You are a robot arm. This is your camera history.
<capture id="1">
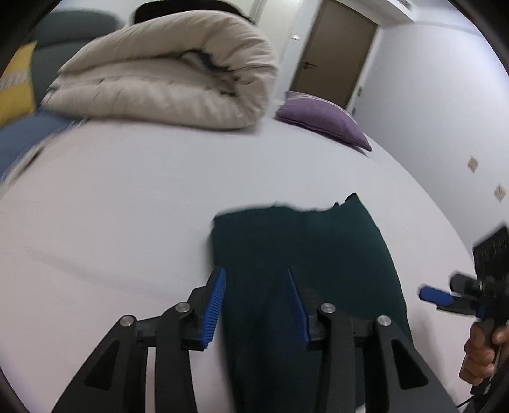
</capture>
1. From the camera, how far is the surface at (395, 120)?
About 1523 mm.
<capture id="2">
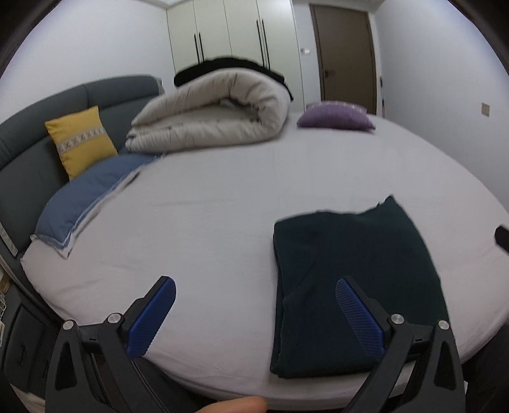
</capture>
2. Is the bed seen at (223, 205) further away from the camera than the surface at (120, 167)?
No.
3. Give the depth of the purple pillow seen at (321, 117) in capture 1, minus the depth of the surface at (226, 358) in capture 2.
459 mm.
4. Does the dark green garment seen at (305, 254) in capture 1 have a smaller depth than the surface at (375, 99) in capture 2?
Yes.
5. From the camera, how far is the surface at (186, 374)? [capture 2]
About 172 mm.
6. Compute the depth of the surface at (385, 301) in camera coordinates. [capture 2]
About 177 mm.
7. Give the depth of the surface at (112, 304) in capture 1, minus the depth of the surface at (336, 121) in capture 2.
-707 mm.
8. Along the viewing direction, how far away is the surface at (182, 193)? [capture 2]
About 522 mm.
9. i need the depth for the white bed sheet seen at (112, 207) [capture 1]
About 218 mm.
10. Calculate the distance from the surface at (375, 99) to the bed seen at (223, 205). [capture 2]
About 2974 mm.
